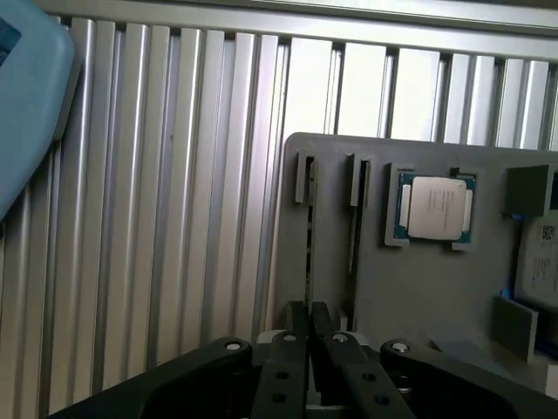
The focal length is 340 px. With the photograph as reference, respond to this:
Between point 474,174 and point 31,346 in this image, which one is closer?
point 474,174

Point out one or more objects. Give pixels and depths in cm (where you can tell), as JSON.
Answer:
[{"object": "CPU", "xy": [435, 207], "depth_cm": 23.2}, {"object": "ram", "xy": [307, 253]}, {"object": "end guides", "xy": [305, 180], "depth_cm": 23.3}]

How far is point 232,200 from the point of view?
9.99 inches

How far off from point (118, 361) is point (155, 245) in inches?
3.63

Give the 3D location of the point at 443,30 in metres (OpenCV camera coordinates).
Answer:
(0.122, -0.135, 0.251)

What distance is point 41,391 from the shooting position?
10.12 inches

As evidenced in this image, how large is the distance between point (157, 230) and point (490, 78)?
27.1 cm

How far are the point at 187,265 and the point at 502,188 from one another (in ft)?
0.776

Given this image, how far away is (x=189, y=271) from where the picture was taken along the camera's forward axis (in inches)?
10.03

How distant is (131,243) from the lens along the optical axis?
254mm

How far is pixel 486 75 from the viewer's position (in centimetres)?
25.1

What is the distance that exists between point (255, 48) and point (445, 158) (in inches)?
6.28

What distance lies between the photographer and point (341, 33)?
249 mm

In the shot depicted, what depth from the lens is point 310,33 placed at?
0.818 feet

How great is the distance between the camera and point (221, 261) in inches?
10.03

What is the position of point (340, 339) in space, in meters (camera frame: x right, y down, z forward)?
(0.020, 0.041, 0.111)
